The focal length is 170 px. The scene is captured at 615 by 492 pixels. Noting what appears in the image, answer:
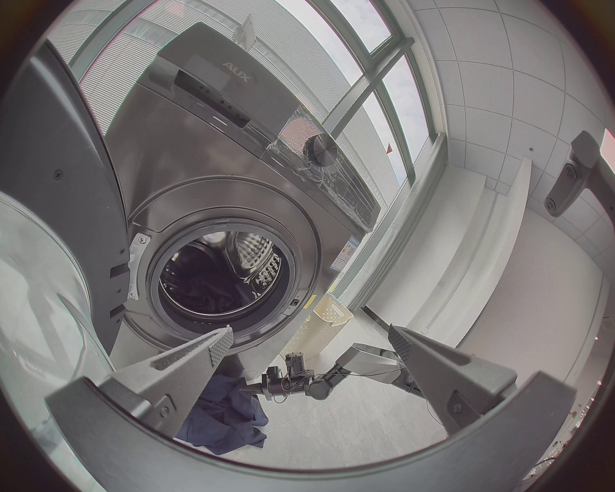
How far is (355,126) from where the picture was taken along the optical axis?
1168mm

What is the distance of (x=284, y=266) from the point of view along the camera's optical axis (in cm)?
39.8

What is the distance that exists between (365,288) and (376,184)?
4.194ft

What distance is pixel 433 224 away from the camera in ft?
6.700

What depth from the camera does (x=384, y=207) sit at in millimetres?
1984

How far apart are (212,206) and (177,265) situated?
15.95 inches

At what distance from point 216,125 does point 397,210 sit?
2.186 meters

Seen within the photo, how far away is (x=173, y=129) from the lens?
0.145 m

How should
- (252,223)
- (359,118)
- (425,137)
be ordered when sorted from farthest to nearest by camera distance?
1. (425,137)
2. (359,118)
3. (252,223)

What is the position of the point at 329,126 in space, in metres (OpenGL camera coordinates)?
(0.149, 0.803, -0.967)

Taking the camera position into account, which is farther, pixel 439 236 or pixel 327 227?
pixel 439 236

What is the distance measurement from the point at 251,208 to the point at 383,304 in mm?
2489

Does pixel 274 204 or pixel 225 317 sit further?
pixel 225 317

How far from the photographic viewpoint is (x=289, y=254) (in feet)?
1.154

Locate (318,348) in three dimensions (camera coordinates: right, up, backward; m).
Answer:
(0.059, -0.542, -0.793)

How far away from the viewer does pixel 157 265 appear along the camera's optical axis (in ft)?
0.688

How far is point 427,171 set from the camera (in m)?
1.750

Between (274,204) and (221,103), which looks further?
(274,204)

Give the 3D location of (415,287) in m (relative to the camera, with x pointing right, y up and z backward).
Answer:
(1.510, -0.587, -2.030)

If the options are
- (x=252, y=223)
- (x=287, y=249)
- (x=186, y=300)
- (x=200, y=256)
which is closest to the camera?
(x=252, y=223)

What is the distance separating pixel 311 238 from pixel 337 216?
76mm

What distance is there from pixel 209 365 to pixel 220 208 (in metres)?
0.226

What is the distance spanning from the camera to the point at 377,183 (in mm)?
1686
